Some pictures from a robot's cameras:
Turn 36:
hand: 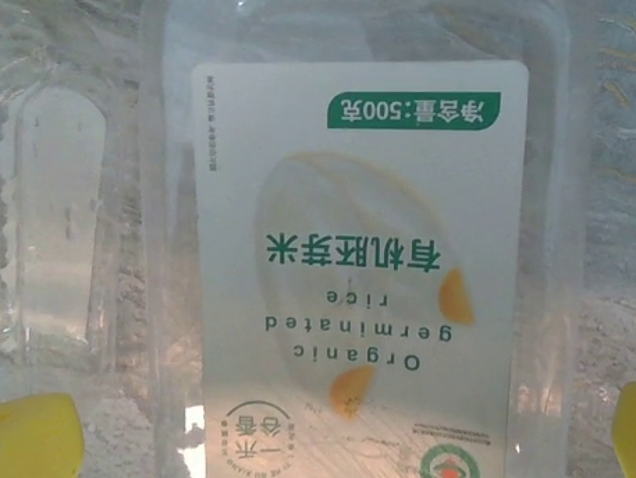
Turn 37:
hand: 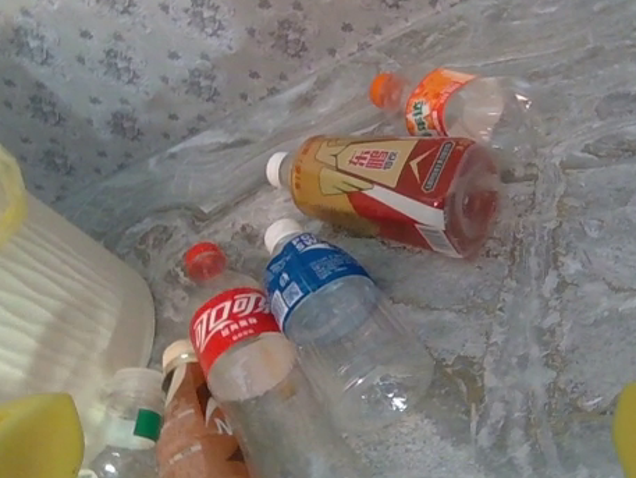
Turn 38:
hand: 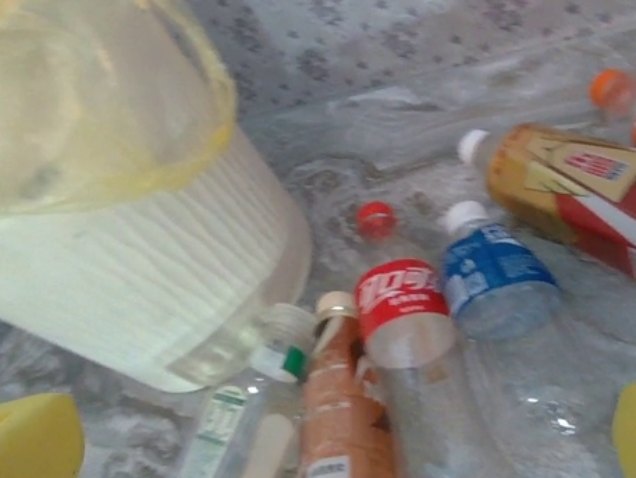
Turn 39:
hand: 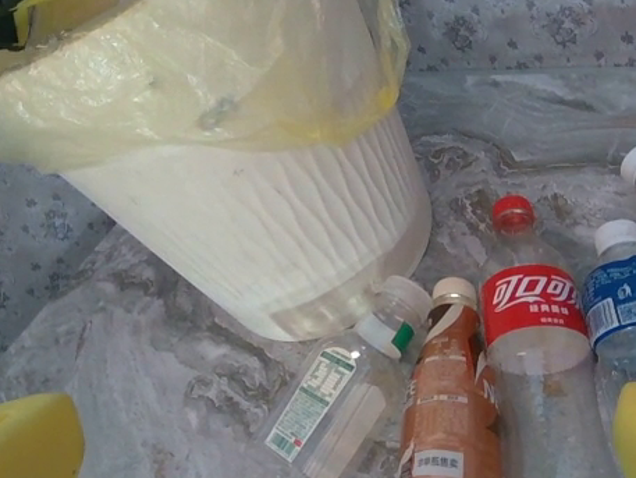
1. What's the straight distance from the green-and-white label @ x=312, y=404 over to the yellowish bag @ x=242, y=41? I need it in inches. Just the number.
9
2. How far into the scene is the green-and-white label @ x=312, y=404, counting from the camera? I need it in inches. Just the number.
14
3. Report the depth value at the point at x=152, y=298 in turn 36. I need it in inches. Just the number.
7
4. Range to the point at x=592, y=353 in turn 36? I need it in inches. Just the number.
6
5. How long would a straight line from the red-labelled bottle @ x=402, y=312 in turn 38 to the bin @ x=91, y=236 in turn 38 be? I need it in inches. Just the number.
8
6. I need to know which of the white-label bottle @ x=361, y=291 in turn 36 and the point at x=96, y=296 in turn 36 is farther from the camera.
point at x=96, y=296 in turn 36
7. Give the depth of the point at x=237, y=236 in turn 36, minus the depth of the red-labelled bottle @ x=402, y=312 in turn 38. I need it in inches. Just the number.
-7
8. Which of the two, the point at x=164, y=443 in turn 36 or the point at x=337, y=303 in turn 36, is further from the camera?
point at x=164, y=443 in turn 36
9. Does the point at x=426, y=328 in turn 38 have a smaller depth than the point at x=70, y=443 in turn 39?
No.
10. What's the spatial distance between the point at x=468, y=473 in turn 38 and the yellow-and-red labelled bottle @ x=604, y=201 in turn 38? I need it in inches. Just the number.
7
